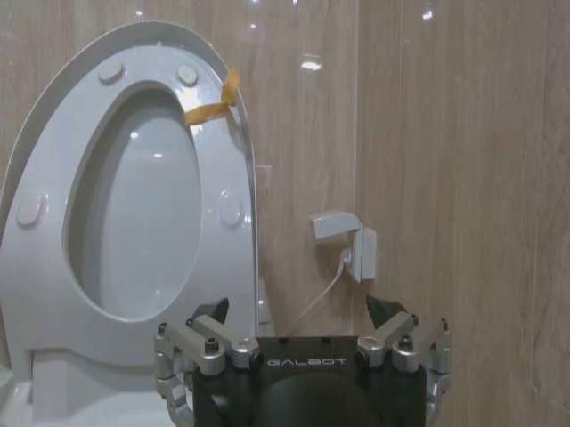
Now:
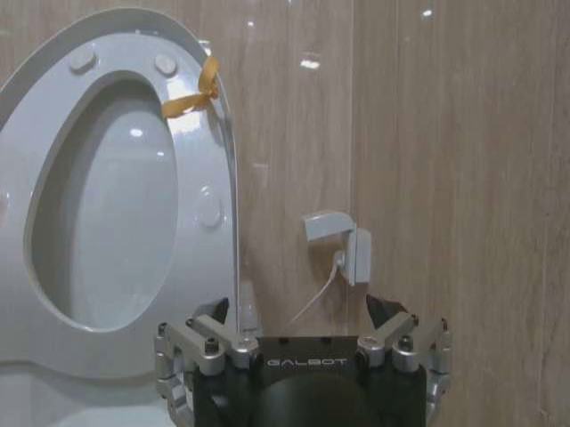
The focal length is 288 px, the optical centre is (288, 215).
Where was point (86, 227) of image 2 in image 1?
[114, 226]
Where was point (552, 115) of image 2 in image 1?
[542, 126]
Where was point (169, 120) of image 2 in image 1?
[192, 127]
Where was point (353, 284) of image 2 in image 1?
[359, 280]
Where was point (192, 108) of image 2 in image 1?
[212, 116]
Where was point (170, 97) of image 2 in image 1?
[192, 105]
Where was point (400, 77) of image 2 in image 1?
[404, 85]
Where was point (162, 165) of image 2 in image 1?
[184, 168]
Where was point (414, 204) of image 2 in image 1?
[418, 204]
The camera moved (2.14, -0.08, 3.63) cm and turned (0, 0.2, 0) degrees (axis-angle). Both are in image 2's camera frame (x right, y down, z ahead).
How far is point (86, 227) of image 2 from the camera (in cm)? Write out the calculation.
In image 1: (114, 226)
Lens distortion: small
Without the rotation = (114, 226) rotated by (0, -0.2, 0) degrees = (113, 226)
Parallax in x = 113 - 86 = 27 px
Pixels from centre = 113 - 288 = -175 px
Depth = (focal length · move right - pixels from centre · move ahead) / parallax = (288 · 2.14 - (-175) · 3.63) / 27 = (616.32 - (-635.25)) / 27 = 1251.57 / 27 = 46.4 cm
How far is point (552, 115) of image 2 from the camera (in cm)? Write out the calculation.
In image 1: (542, 126)
Lens distortion: small, but non-square pixels can throw off triangulation
Depth by eye ≈ 27.3 cm
